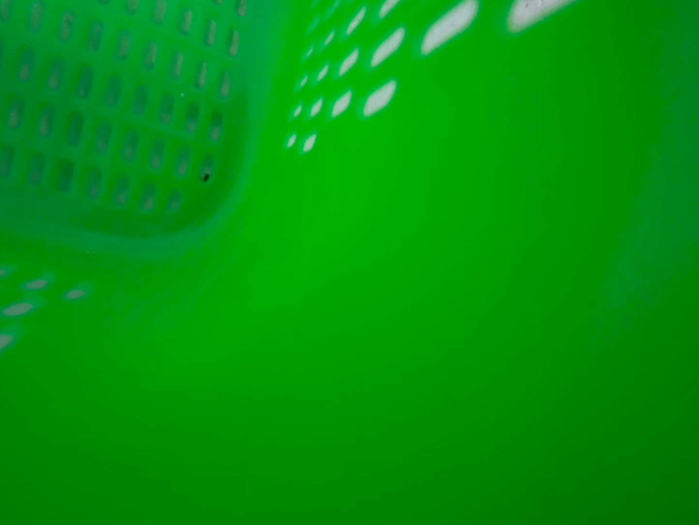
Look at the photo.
From the viewpoint of this photo, the point at (93,221) is 3.2 in away.
The depth at the point at (71,44) is 3.0 in.
The point at (77,200) has a depth from the camera of 3.1 in.
Between the point at (98,198) and the point at (199,6), the distance is 2.3 in.
